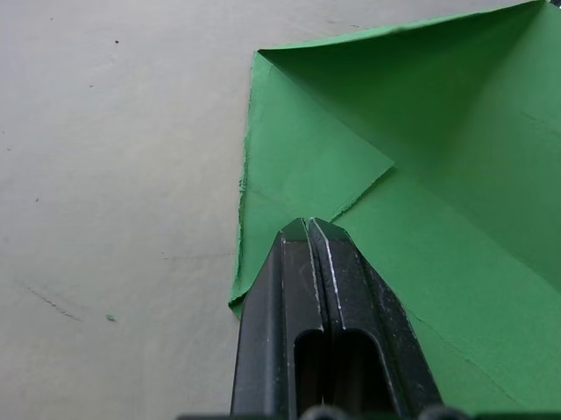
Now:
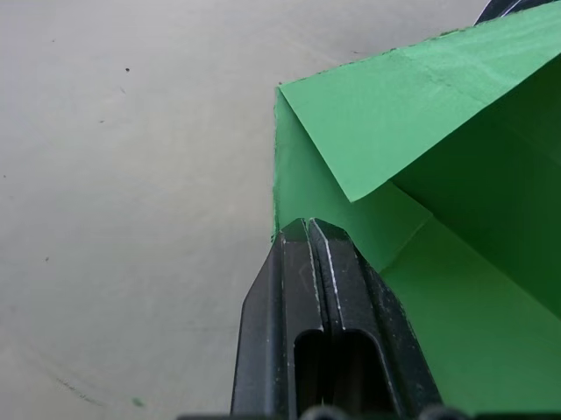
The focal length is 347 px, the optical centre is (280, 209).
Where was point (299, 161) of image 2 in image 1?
[269, 113]
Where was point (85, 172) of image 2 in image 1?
[74, 128]
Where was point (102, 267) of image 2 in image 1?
[85, 206]
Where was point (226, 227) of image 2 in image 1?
[200, 172]
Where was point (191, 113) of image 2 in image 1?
[173, 77]
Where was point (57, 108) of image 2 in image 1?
[52, 76]
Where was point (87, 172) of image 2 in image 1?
[76, 128]
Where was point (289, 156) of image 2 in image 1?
[261, 110]
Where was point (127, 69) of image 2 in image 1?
[116, 41]
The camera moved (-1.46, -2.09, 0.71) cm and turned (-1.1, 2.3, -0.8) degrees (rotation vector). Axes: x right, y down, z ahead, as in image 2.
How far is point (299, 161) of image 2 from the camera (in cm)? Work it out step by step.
Match in image 1: (269, 113)
Lens distortion: small
With the camera's turn undone = (269, 113) rotated by (1.1, -2.3, 0.8) degrees = (256, 105)
Shift in y = 105 - 161 = -56 px
Pixels from centre = 105 - 209 = -104 px
Depth = (focal length * move down - pixels from centre * move ahead) / shift = (347 * (-2.09) - (-104) * 0.71) / (-56) = (-725.23 - (-73.84)) / (-56) = -651.39 / (-56) = 11.6 cm
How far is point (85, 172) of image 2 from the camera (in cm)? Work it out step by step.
Match in image 1: (74, 128)
Lens distortion: small
With the camera's turn undone = (74, 128) rotated by (1.1, -2.3, 0.8) degrees = (55, 116)
Shift in y = 116 - 172 = -56 px
Pixels from centre = 116 - 209 = -93 px
Depth = (focal length * move down - pixels from centre * move ahead) / shift = (347 * (-2.09) - (-93) * 0.71) / (-56) = (-725.23 - (-66.03)) / (-56) = -659.2 / (-56) = 11.8 cm
